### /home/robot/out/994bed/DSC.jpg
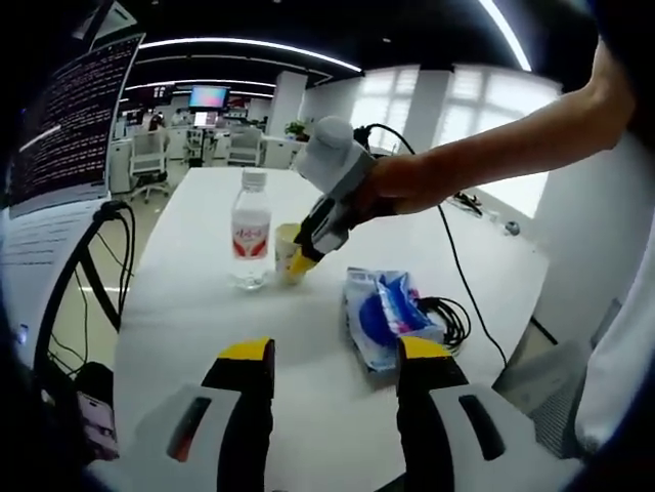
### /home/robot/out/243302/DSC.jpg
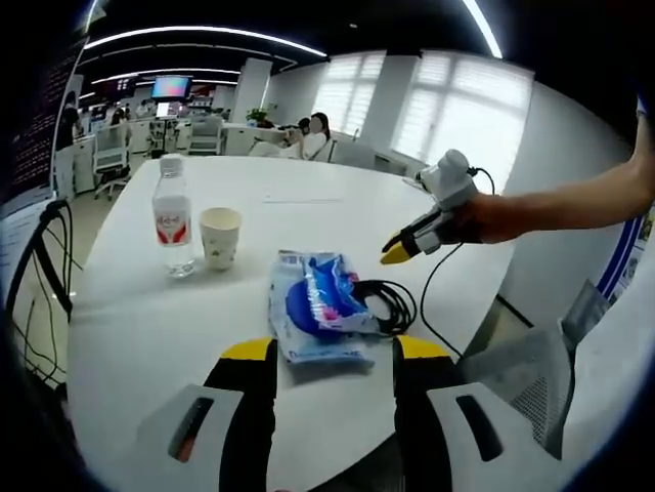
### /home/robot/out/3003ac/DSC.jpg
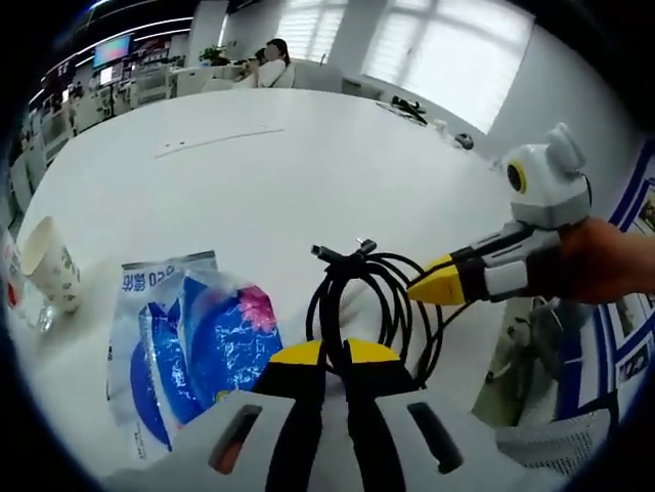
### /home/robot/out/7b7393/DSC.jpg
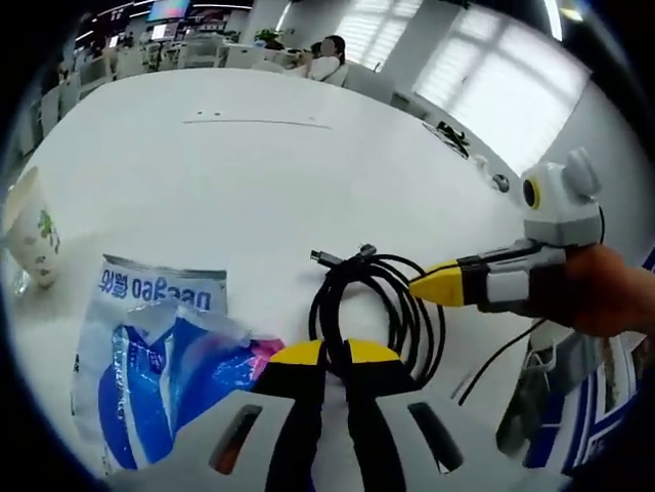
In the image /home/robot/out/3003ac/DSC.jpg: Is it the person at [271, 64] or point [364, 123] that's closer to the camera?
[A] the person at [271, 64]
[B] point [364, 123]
B
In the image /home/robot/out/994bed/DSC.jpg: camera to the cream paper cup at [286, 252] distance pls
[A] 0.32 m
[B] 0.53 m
A
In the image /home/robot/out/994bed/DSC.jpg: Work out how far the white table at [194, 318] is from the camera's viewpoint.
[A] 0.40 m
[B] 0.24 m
B
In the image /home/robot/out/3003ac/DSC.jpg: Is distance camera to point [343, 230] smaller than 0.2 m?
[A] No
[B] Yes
A
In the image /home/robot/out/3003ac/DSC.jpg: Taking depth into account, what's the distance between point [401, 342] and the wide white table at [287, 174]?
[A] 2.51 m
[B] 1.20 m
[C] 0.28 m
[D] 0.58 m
C
